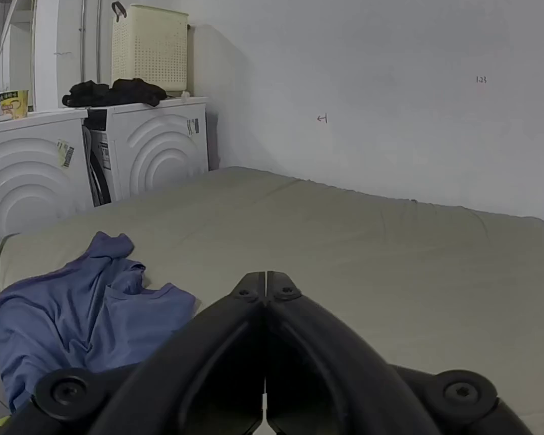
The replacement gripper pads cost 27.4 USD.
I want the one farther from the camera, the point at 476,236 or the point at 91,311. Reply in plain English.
The point at 476,236 is the farther one.
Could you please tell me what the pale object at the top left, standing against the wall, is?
It looks like a cream-coloured plastic basket or hamper with small holes in its side.
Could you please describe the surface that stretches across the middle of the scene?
It is a wide, flat surface covered with a plain greyish-beige cloth or sheet.
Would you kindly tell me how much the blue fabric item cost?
I'm sorry, but the photo doesn't show what it cost.
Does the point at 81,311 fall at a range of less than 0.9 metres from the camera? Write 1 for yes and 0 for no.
1
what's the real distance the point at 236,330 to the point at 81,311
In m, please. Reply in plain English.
It comes to 0.543 metres.
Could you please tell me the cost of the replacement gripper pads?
27.4 USD
